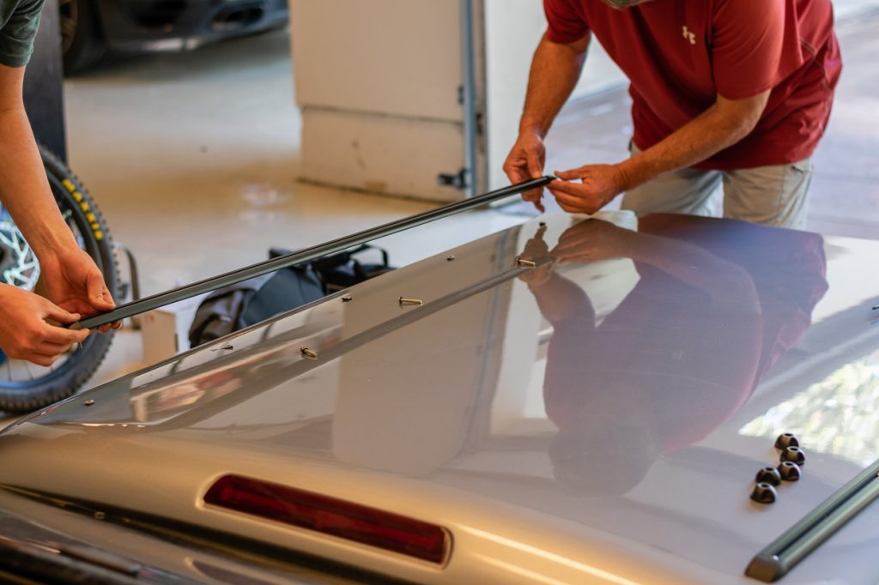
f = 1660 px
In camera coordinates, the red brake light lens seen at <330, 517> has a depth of 206.6 cm.
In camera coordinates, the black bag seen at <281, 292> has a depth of 384.1 cm.
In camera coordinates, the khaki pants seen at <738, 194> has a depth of 330.2 cm.
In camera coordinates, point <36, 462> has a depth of 220.3 cm.
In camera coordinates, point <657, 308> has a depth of 248.8 cm.
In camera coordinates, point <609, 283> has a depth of 257.8 cm.
